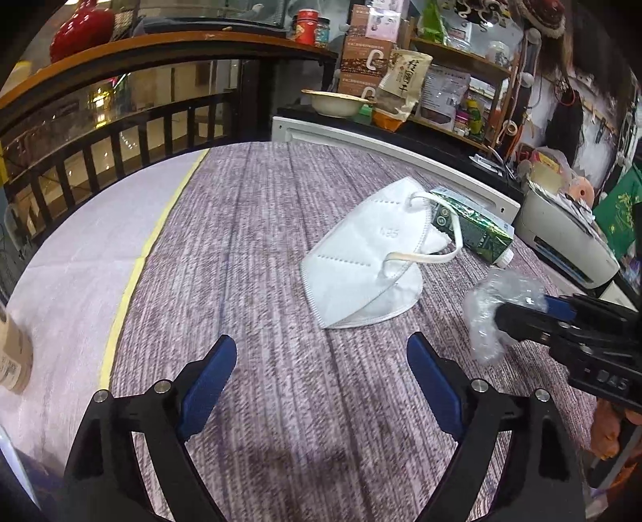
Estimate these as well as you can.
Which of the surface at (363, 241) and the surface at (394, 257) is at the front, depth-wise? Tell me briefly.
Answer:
Pretty sure it's the surface at (394, 257).
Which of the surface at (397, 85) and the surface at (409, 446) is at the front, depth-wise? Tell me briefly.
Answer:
Pretty sure it's the surface at (409, 446).
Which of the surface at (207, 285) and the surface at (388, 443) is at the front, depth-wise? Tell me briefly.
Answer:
Pretty sure it's the surface at (388, 443).
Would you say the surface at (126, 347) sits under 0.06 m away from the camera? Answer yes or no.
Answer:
no
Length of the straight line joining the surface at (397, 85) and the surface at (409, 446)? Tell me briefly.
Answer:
I get 0.750 m.
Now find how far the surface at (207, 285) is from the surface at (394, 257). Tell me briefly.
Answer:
Looks like 0.143 m.
